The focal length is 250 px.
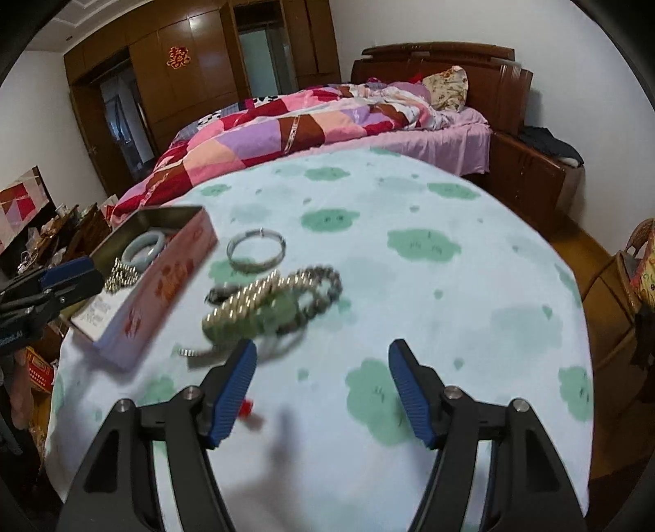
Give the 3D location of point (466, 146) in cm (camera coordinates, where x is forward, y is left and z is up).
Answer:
(102.9, -78.3, 71.0)

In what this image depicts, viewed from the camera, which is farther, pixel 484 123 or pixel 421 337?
pixel 484 123

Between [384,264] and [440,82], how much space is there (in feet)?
5.666

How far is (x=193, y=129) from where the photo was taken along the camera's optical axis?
1.395m

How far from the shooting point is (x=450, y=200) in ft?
0.849

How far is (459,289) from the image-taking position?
0.584 ft

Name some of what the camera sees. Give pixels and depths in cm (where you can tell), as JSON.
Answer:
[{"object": "pale jade bangle", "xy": [143, 250]}, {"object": "wooden nightstand", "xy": [532, 172]}, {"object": "metal tin", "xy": [172, 282], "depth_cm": 22.2}, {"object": "silver bangle", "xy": [256, 256]}, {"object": "patchwork quilt", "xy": [295, 127], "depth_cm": 86.9}]

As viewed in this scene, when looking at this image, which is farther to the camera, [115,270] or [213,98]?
[213,98]

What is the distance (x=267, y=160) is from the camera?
85.6 cm

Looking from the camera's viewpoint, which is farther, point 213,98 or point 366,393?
point 213,98

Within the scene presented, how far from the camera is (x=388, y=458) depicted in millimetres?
107

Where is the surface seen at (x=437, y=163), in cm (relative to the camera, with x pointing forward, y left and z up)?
(103.6, -57.7, 56.7)

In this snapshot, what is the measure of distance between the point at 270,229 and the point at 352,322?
15.6 centimetres

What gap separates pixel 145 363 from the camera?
17.3cm

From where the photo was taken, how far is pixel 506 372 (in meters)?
0.121

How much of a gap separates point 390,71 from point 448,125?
1207mm

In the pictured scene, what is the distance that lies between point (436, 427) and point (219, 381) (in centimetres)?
7.6

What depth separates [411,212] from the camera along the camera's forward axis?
10.09 inches
